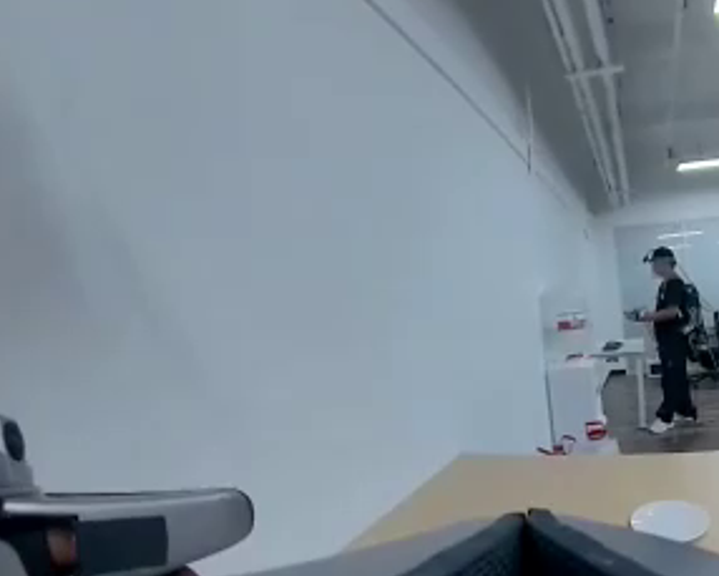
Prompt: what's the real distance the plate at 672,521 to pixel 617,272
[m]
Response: That's roughly 4.39 m.

